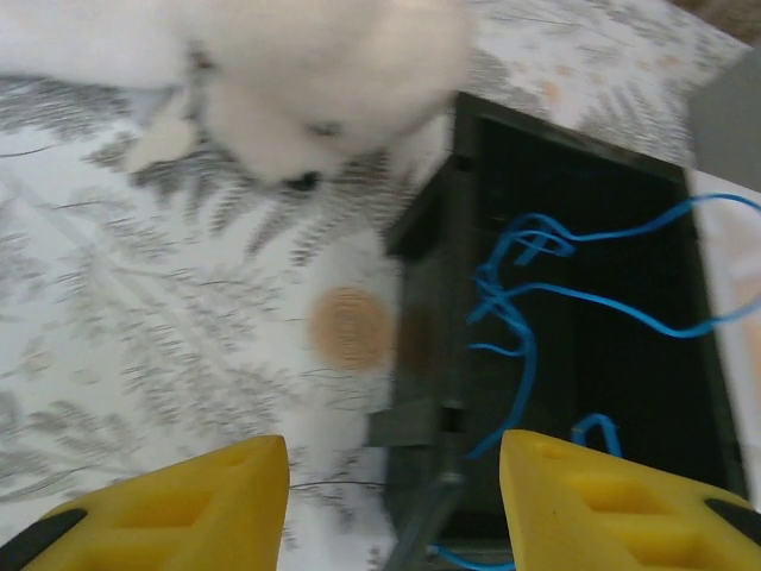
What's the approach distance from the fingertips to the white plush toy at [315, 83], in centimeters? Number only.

10.6

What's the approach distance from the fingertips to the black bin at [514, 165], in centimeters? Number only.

13.5

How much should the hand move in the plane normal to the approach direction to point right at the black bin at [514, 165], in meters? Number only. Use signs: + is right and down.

0.054, -0.031

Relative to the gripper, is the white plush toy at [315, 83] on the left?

Yes.

